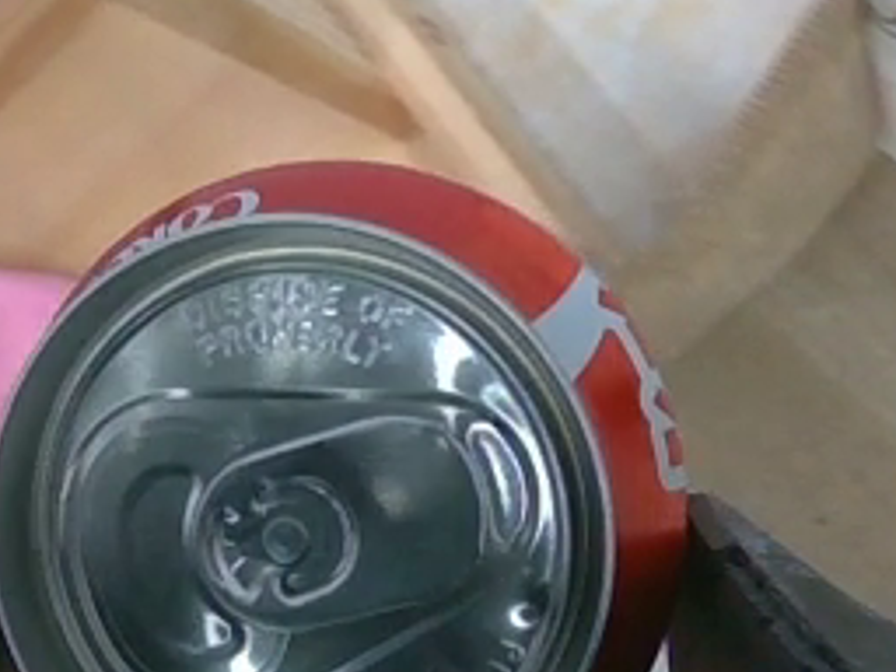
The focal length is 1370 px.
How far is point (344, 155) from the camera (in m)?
0.461
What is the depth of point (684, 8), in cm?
42.0
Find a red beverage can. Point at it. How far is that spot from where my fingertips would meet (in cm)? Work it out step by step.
Where the fingertips would meet: pixel (358, 531), depth ≈ 14.9 cm
Red beverage can: pixel (337, 509), depth ≈ 12.0 cm
Ahead = object depth - fingertip depth = 12.0 - 14.9 = -2.9 cm
Right of the fingertips ≈ -0.2 cm
Down from the fingertips ≈ -0.6 cm
Total distance = √(ahead² + right² + down²) = √((-2.9)² + (-0.2)² + (-0.6)²) = 3.0 cm
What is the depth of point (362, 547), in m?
0.119
